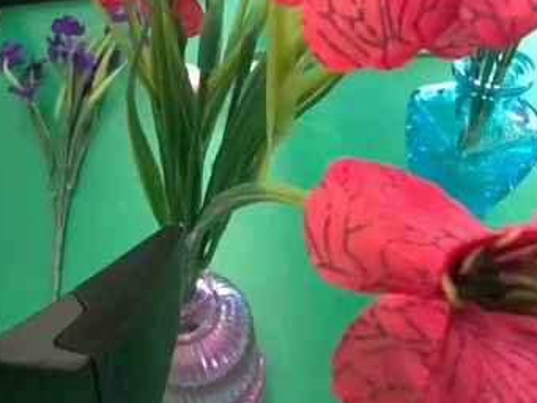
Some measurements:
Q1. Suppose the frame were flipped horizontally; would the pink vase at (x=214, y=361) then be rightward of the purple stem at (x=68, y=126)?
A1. no

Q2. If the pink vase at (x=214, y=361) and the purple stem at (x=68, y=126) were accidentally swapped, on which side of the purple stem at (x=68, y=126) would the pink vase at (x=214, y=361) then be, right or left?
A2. left

